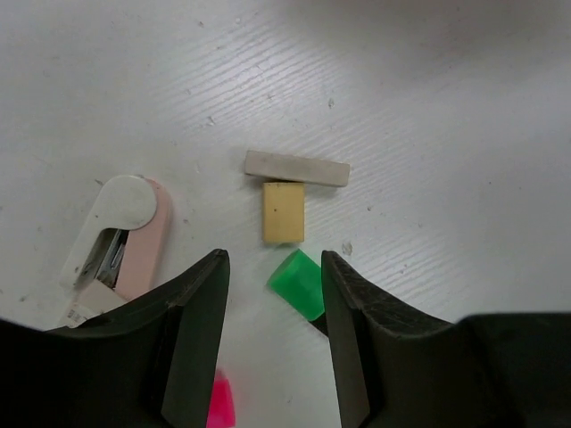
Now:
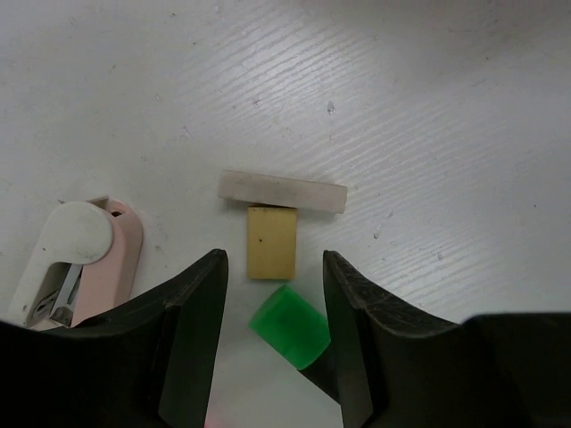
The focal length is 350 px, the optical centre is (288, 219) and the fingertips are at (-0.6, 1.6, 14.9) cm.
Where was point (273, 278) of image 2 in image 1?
[286, 241]
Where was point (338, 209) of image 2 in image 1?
[343, 182]
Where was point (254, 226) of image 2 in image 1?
[270, 199]
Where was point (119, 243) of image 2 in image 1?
[162, 211]
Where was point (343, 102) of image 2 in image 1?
[340, 99]
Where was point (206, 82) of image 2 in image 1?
[228, 80]
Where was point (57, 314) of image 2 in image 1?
[101, 277]
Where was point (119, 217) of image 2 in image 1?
[158, 190]
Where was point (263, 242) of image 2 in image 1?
[278, 211]
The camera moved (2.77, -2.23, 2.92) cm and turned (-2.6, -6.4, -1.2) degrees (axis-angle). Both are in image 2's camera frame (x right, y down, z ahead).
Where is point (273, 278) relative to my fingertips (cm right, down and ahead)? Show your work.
Same point in image 1: (286, 241)
Lens distortion: small
Corrected for the turn = (286, 241) rotated by (2.6, 6.4, 1.2) degrees = (325, 226)
Parallax in x = 325 − 273 = 52 px
Pixels from centre = 325 − 288 = 37 px
Depth = (focal length × move right − pixels from centre × move ahead) ÷ parallax = (350 × 2.77 − 37 × 2.92) ÷ 52 = (969.5 − 108.04) ÷ 52 = 861.46 ÷ 52 = 16.6 cm
Right of the camera = (x − centre x) × depth ÷ focal length = (273 − 288) × 16.6 ÷ 350 = -0.7 cm
Down from the camera = (y − centre y) × depth ÷ focal length = (278 − 219) × 16.6 ÷ 350 = 2.8 cm
From the fingertips = (right, down, depth) − fingertips = (-0.7, 2.8, 16.6) − (-0.6, 1.6, 14.9) = (-0.1, 1.2, 1.7) cm
Between the fingers? no
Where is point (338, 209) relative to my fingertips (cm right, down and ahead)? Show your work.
Same point in image 1: (343, 182)
Lens distortion: small
Corrected for the turn = (343, 182) rotated by (2.6, 6.4, 1.2) degrees = (385, 166)
Parallax in x = 385 − 338 = 47 px
Pixels from centre = 385 − 288 = 97 px
Depth = (focal length × move right − pixels from centre × move ahead) ÷ parallax = (350 × 2.77 − 97 × 2.92) ÷ 47 = (969.5 − 283.24) ÷ 47 = 686.26 ÷ 47 = 14.6 cm
Right of the camera = (x − centre x) × depth ÷ focal length = (338 − 288) × 14.6 ÷ 350 = 2.1 cm
Down from the camera = (y − centre y) × depth ÷ focal length = (209 − 219) × 14.6 ÷ 350 = -0.4 cm
From the fingertips = (right, down, depth) − fingertips = (2.1, -0.4, 14.6) − (-0.6, 1.6, 14.9) = (2.7, -2.0, -0.3) cm
Between the fingers? maybe
